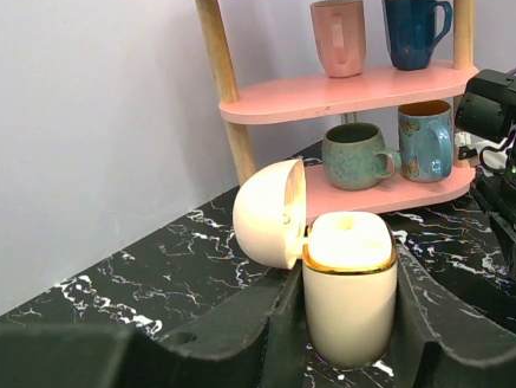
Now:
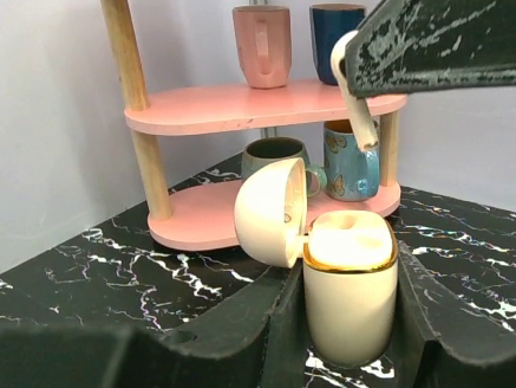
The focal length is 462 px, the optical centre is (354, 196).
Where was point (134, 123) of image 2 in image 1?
[226, 115]
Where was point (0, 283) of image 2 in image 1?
[125, 255]
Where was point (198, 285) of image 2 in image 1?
hidden
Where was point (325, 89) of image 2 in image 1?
[398, 74]
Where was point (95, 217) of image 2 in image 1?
[197, 199]
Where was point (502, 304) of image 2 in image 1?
out of view
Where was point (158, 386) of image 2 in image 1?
on the gripper
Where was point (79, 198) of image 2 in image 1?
[184, 183]
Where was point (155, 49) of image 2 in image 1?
[243, 46]
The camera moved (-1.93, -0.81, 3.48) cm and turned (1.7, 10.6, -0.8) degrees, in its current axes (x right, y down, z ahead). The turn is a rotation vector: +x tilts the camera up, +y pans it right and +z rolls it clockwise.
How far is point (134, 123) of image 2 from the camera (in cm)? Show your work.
Same point in image 1: (226, 115)
Lens distortion: small
Corrected for the turn = (226, 115) rotated by (-1.7, -10.6, 0.8) degrees = (130, 121)
Parallax in x = 130 - 134 = -4 px, too small to triangulate
Depth by eye ~ 57.4 cm
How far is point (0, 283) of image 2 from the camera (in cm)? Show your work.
Same point in image 1: (125, 255)
Lens distortion: too large to triangulate
Depth by eye ~ 58.7 cm
